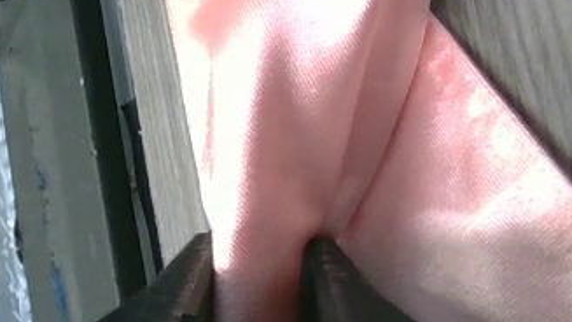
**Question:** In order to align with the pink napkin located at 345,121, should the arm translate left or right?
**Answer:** right

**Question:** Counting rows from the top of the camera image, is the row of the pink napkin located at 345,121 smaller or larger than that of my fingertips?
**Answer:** smaller

